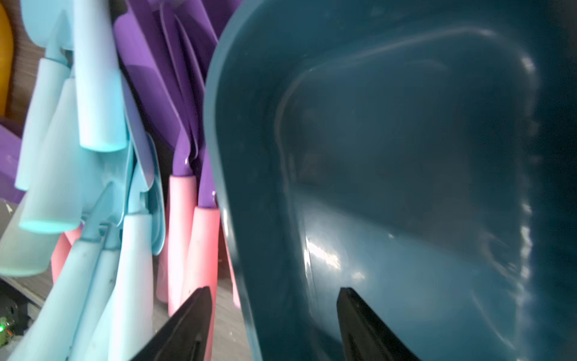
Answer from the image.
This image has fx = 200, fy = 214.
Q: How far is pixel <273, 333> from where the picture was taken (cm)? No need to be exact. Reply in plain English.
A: In camera coordinates, pixel <273, 333> has a depth of 12cm.
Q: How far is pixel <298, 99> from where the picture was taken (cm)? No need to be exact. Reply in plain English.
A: In camera coordinates, pixel <298, 99> has a depth of 13cm.
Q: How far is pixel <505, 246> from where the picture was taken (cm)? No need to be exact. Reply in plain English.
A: In camera coordinates, pixel <505, 246> has a depth of 12cm.
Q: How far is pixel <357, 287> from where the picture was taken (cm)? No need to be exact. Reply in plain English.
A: In camera coordinates, pixel <357, 287> has a depth of 15cm.
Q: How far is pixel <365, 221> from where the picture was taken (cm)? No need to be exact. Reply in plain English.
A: In camera coordinates, pixel <365, 221> has a depth of 14cm.
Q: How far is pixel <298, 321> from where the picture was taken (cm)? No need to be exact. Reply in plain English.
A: In camera coordinates, pixel <298, 321> has a depth of 16cm.
